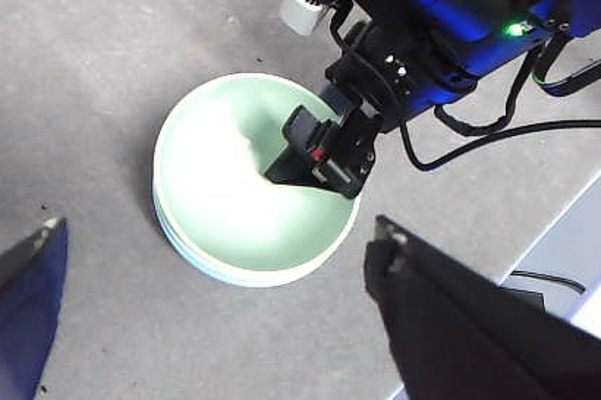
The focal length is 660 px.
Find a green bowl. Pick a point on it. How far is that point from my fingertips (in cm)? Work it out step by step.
Where the fingertips would meet: pixel (218, 240), depth ≈ 13.3 cm
Green bowl: pixel (248, 230), depth ≈ 45.5 cm
Forward = object depth - fingertip depth = 45.5 - 13.3 = 32.2 cm
Right of the fingertips ≈ 2.0 cm
Down from the fingertips ≈ 5.8 cm
Straight-line distance = √(forward² + right² + down²) = √(32.2² + 2.0² + 5.8²) = 32.8 cm
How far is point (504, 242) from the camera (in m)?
0.522
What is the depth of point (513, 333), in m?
0.085
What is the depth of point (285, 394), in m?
0.445
